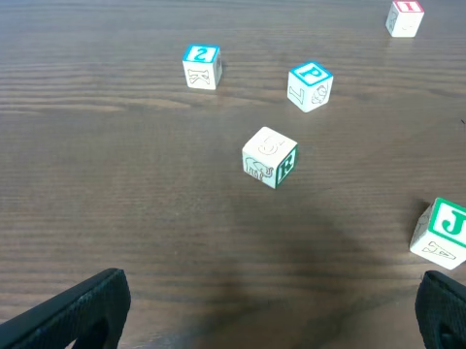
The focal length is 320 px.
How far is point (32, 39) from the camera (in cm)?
35.8
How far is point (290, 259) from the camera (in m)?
0.212
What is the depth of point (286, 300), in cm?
19.6
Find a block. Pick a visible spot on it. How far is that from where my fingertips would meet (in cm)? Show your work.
Where the fingertips would meet: pixel (267, 286), depth ≈ 9.5 cm
Block: pixel (448, 231), depth ≈ 19.3 cm
Forward = object depth - fingertip depth = 19.3 - 9.5 = 9.8 cm
Right of the fingertips ≈ 11.1 cm
Down from the fingertips ≈ 0.1 cm
Total distance = sqrt(forward^2 + right^2 + down^2) = sqrt(9.8^2 + 11.1^2 + 0.1^2) = 14.8 cm
